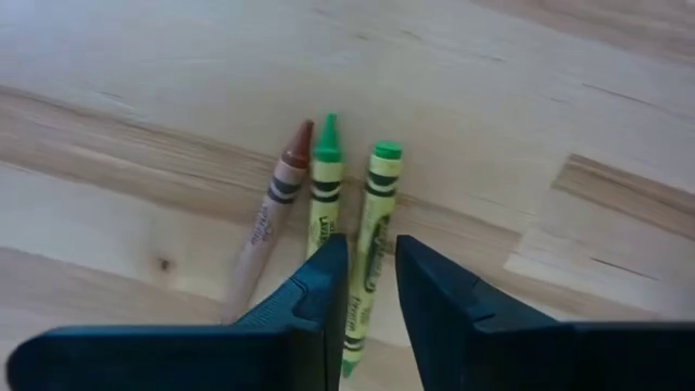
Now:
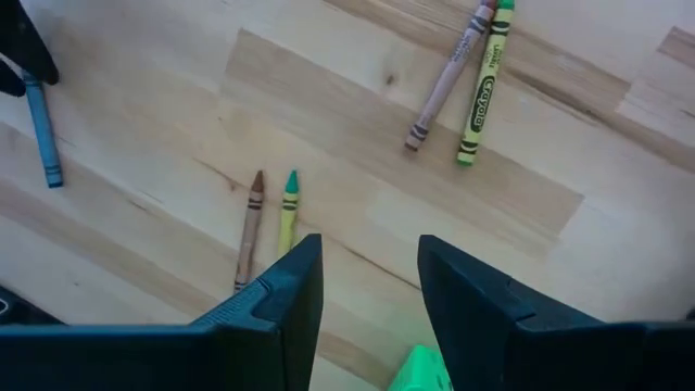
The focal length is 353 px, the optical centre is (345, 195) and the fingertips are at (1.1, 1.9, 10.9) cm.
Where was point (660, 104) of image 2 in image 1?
[562, 254]
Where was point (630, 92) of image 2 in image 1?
[521, 244]
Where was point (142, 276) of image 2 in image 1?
out of view
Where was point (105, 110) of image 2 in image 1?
out of view
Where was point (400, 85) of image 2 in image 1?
[182, 269]
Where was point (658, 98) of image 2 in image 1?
[559, 246]
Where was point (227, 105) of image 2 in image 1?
out of view
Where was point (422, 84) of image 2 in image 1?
[216, 266]
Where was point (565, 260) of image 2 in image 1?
out of view
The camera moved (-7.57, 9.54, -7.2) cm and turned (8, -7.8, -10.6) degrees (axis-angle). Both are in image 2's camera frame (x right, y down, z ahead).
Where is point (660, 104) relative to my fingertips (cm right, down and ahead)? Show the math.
Match in image 1: (562, 254)
Lens distortion: small
With the camera's turn undone = (562, 254) rotated by (-8, 7.8, 10.6) degrees = (624, 365)
Disparity in y = 365 - 104 = 261 px
Pixels from centre = 365 - 195 = 170 px
Depth = (focal length · move down - pixels from centre · move ahead) / disparity = (353 · 9.54 - 170 · (-7.2)) / 261 = (3367.62 - (-1224)) / 261 = 4591.62 / 261 = 17.6 cm
Right of the camera ≈ 16.0 cm
Down from the camera ≈ -4.6 cm
Offset = (right, down, depth) - fingertips = (16.0, -4.6, 17.6) - (1.1, 1.9, 10.9) = (14.9, -6.5, 6.7) cm
Would the fingertips close on that exact spot? no
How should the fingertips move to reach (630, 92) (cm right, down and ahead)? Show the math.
Match in image 1: (521, 244)
Lens distortion: small
With the camera's turn undone = (521, 244) rotated by (-8, 7.8, 10.6) degrees = (575, 343)
Disparity in y = 343 - 92 = 251 px
Pixels from centre = 343 - 195 = 148 px
Depth = (focal length · move down - pixels from centre · move ahead) / disparity = (353 · 9.54 - 148 · (-7.2)) / 251 = (3367.62 - (-1065.6)) / 251 = 4433.22 / 251 = 17.7 cm
Right of the camera ≈ 14.5 cm
Down from the camera ≈ -5.2 cm
Offset = (right, down, depth) - fingertips = (14.5, -5.2, 17.7) - (1.1, 1.9, 10.9) = (13.4, -7.1, 6.8) cm
Would the fingertips close on that exact spot? no
